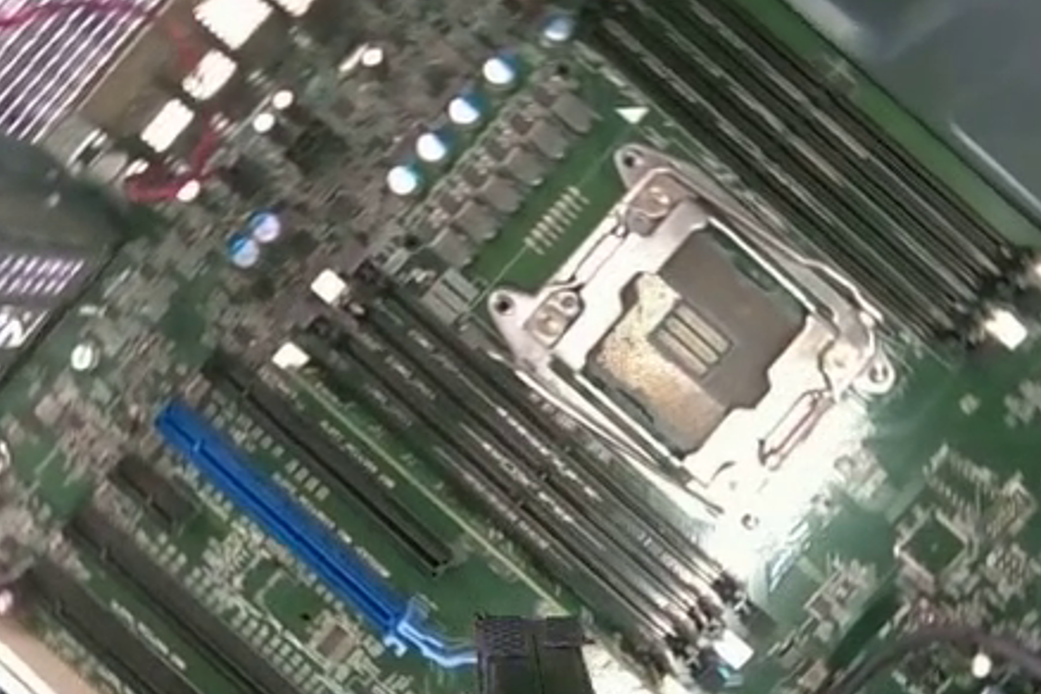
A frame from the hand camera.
Measured across, the CPU socket comes to 8 cm.
The estimated depth of the CPU socket from the camera is 27 cm.
Along the camera's viewing axis, the motherboard is 27 cm out.
